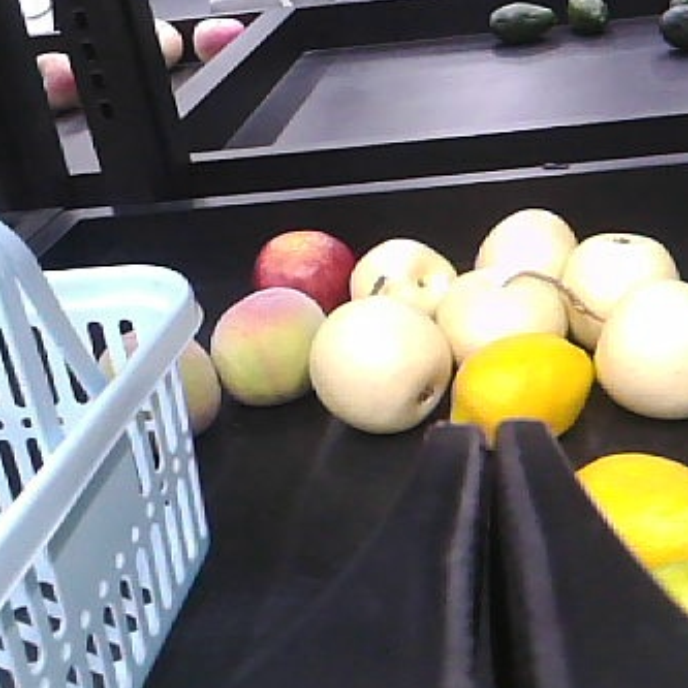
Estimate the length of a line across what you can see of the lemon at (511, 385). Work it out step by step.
Physical span ≈ 8.0 cm
Opposite edges: (453, 389), (591, 381)
Span in pixels = √((591 − 453)² + (389 − 381)²) = 138 px
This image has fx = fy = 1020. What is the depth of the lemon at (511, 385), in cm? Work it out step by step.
Depth = focal length × physical span ÷ span in pixels = 1020 × 8.0 ÷ 138 = 59.1 cm
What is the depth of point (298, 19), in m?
1.55
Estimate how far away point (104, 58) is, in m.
0.82
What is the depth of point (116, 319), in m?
0.51
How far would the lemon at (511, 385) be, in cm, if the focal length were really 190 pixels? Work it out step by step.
Depth = focal length × physical span ÷ span in pixels = 190 × 8.0 ÷ 138 = 11.0 cm
